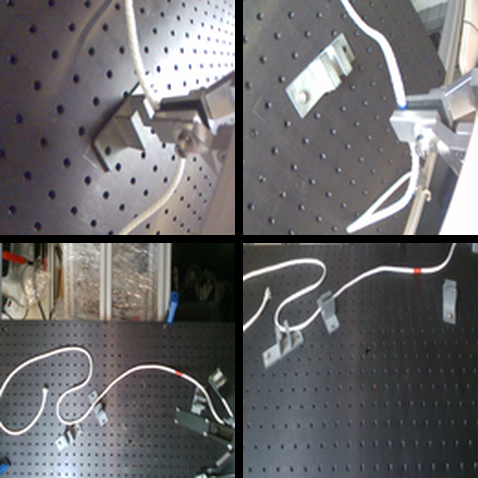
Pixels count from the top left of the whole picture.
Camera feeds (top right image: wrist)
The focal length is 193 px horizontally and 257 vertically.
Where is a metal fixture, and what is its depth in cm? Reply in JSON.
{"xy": [322, 76], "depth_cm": 19.6}
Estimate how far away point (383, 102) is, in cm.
27.3
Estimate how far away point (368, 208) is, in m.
0.253
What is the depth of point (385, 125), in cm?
27.4
